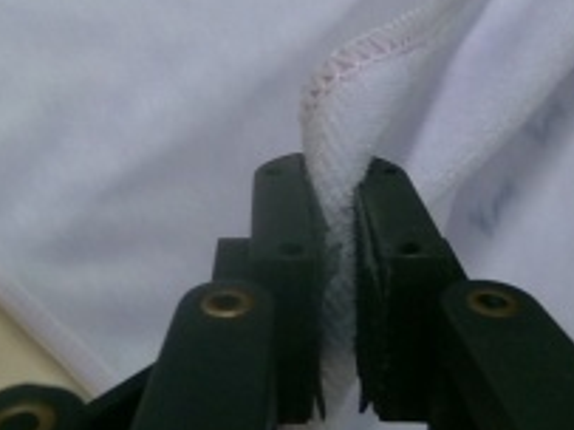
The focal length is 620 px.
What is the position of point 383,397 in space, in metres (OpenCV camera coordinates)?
(0.012, 0.023, 0.082)

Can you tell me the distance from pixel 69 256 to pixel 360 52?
10.2 cm

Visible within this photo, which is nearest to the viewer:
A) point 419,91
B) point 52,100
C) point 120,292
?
point 419,91

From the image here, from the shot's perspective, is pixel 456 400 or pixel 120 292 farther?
pixel 120 292

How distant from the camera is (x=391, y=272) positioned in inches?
3.06

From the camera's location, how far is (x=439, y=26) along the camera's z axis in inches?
5.34

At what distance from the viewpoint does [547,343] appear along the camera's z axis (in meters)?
0.065

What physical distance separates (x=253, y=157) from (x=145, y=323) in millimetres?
67

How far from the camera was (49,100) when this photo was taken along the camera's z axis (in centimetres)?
19.8

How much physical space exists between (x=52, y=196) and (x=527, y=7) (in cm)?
14.3

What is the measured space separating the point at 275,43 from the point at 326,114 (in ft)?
0.450

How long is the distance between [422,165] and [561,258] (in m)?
0.110

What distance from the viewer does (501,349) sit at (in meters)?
0.064

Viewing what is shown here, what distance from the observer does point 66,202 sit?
18.0 centimetres

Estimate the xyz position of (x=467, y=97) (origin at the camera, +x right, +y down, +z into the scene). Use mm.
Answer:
(41, -27, 138)

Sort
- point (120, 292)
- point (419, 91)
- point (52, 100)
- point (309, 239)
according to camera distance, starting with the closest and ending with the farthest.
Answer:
point (309, 239) < point (419, 91) < point (120, 292) < point (52, 100)

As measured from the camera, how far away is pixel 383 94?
116 mm

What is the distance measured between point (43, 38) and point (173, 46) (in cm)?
4.6

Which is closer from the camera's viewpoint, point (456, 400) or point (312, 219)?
point (456, 400)

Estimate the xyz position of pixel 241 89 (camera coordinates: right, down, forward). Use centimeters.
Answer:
(-1.7, -4.6, 22.0)

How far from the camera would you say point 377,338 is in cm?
8.2

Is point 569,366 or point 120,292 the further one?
point 120,292

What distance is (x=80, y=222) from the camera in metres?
0.178
